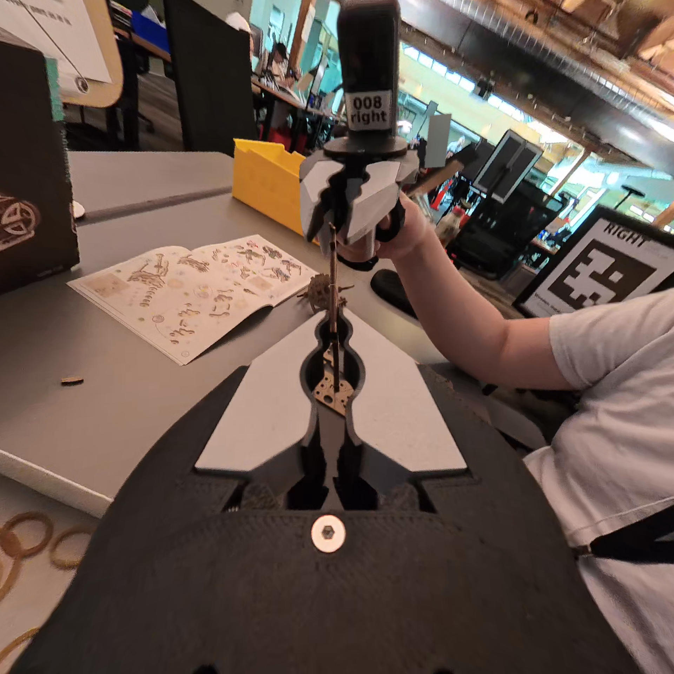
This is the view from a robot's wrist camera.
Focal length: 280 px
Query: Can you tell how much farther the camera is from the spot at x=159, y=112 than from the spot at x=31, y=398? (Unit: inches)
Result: 119.1 inches
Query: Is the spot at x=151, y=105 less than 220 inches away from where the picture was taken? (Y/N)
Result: Y
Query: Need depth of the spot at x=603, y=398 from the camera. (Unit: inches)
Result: 13.3 inches
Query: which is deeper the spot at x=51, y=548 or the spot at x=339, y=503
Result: The spot at x=339, y=503
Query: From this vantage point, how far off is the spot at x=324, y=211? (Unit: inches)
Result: 7.9 inches
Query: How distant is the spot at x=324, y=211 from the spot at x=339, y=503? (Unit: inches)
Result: 8.8 inches
